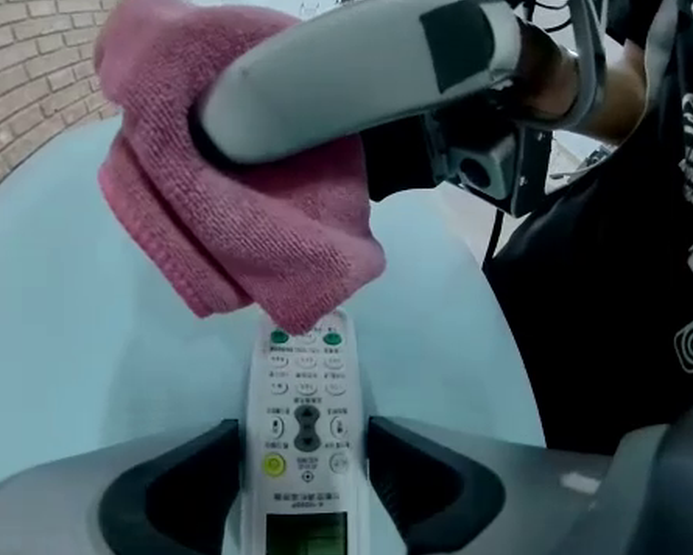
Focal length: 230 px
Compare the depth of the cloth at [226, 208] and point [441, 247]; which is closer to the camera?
The cloth at [226, 208].
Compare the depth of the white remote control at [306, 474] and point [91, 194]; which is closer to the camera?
The white remote control at [306, 474].
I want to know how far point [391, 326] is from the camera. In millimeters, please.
Roughly 138 mm from the viewpoint.
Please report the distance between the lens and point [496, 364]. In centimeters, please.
Its depth is about 14.0 cm.
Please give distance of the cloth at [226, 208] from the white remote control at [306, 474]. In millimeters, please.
Close to 83 mm.
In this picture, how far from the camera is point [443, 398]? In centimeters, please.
Roughly 11.7 cm from the viewpoint.
